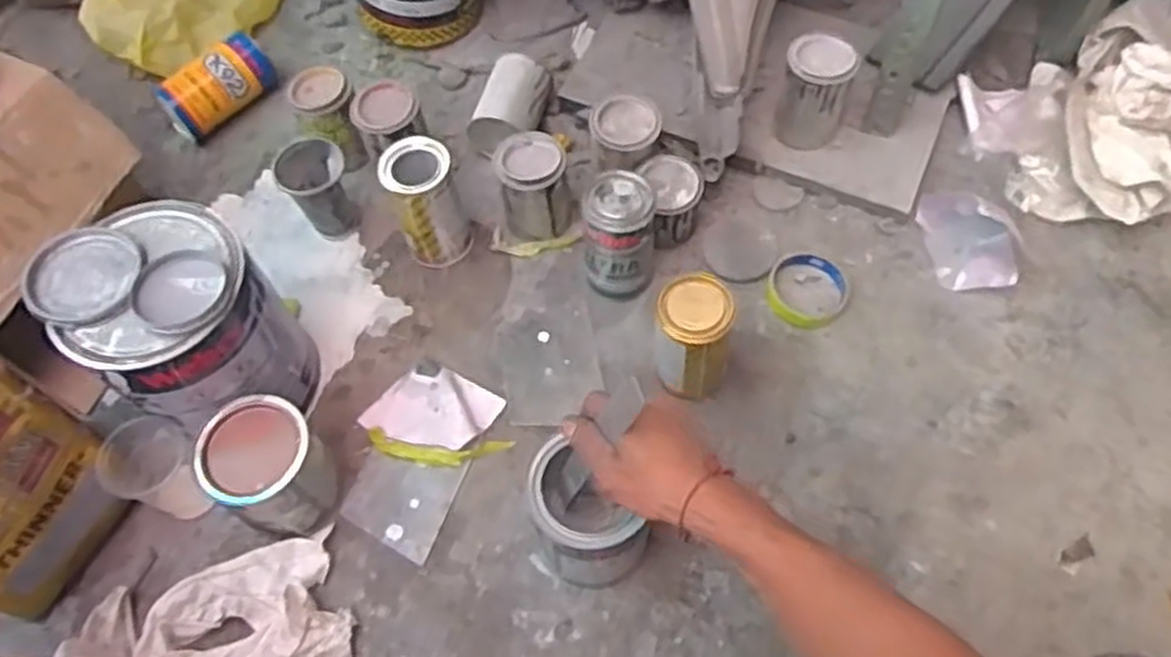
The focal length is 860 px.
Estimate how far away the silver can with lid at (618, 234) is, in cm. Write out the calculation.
Endpoints: (617, 170), (617, 298)
Real span ≈ 13.1 cm
Span in the image = 298 - 170 = 128 px
Depth = focal length · real span / span in the image = 860 · 13.1 / 128 = 88.0 cm
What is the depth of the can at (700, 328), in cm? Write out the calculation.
Endpoints: (696, 272), (693, 400)
Real span ≈ 12.2 cm
Span in the image = √((696 - 693)² + (400 - 272)²) = 128 px
Depth = focal length · real span / span in the image = 860 · 12.2 / 128 = 82.0 cm
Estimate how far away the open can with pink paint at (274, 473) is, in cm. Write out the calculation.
Endpoints: (191, 468), (334, 468)
Real span ≈ 13.0 cm
Span in the image = 334 - 191 = 143 px
Depth = focal length · real span / span in the image = 860 · 13.0 / 143 = 78.2 cm
